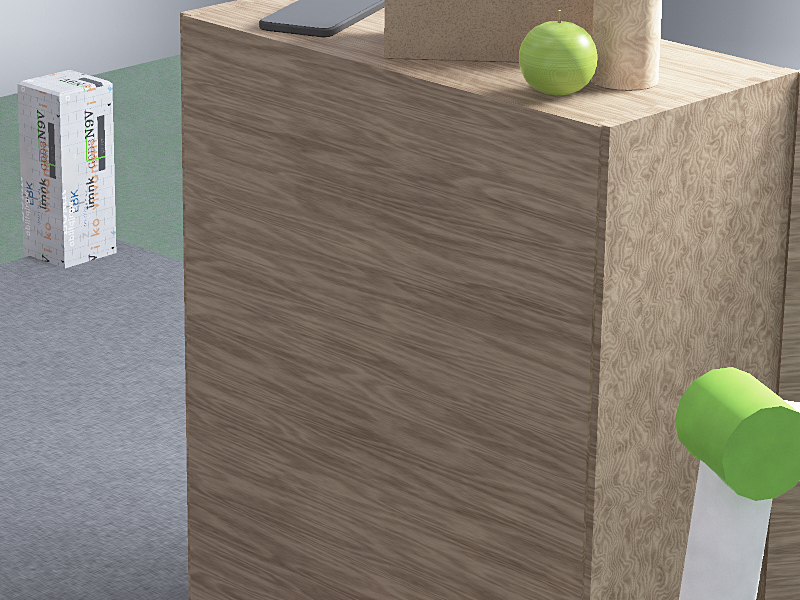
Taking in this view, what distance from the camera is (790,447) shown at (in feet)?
6.425

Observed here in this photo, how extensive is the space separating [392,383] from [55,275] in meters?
1.432

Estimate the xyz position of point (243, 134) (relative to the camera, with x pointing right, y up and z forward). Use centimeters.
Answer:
(-14.0, 14.8, 237.5)

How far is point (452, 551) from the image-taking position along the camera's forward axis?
2312 mm

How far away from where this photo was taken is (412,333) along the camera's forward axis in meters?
2.282

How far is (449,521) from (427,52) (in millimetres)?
406

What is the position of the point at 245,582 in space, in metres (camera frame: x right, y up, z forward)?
(-0.147, -0.269, 2.528)

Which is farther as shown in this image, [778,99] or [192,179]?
[192,179]

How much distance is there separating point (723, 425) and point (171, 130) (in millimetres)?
5535

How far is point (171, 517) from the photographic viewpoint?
292.1 cm

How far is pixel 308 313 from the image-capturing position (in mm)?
2371

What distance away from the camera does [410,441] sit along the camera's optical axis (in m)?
2.316

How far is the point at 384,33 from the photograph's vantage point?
88.68 inches

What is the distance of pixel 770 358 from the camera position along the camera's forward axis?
7.602 ft

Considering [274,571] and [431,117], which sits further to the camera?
[274,571]

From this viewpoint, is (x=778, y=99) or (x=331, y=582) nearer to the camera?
(x=778, y=99)

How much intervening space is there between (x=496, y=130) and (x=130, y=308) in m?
1.465

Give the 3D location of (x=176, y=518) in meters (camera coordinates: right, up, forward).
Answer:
(-0.245, -0.240, 2.918)

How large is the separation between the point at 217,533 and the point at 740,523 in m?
0.706

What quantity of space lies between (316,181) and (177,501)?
2.426 feet

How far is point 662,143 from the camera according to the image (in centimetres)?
212.6
